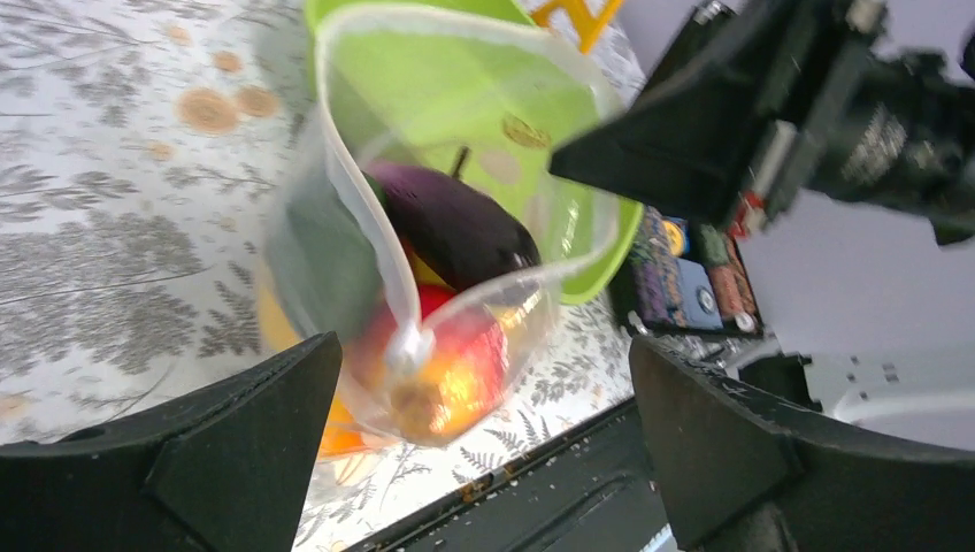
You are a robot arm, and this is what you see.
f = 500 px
[request] how much distance between gripper fingers and the purple eggplant
A: 0.079 m
B: 0.139 m
[reply] A: 0.079 m
